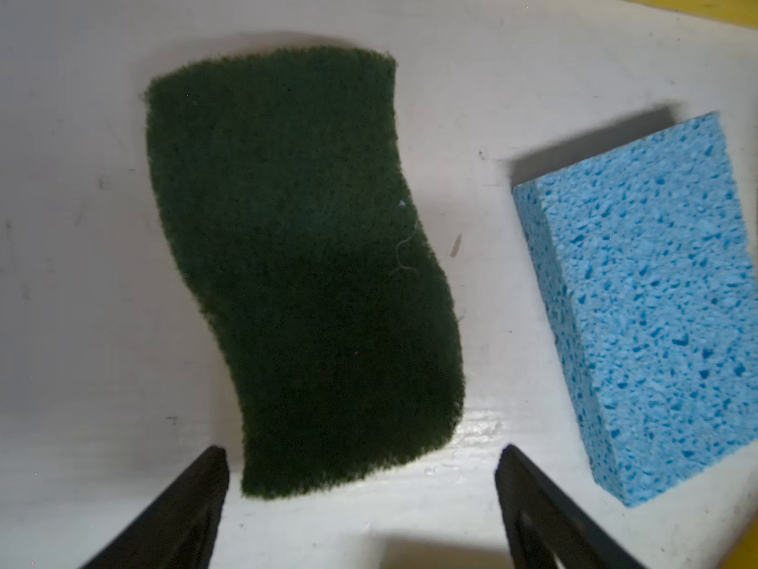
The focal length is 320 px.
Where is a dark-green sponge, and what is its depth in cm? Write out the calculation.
Location: (315, 279)
Opposite edges: (192, 292), (424, 236)
Span in pixels = √((424 - 192)² + (292 - 236)²) = 239 px
Actual span ≈ 6.4 cm
Depth = focal length · actual span / span in pixels = 320 · 6.4 / 239 = 8.6 cm
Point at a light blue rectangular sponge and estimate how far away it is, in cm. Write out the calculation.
Location: (634, 228)
Opposite edges: (614, 150), (704, 467)
Span in pixels = √((704 - 614)² + (467 - 150)²) = 330 px
Actual span ≈ 11.9 cm
Depth = focal length · actual span / span in pixels = 320 · 11.9 / 330 = 11.5 cm
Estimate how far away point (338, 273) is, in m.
0.087
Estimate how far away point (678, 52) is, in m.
0.124
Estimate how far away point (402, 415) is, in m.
0.093
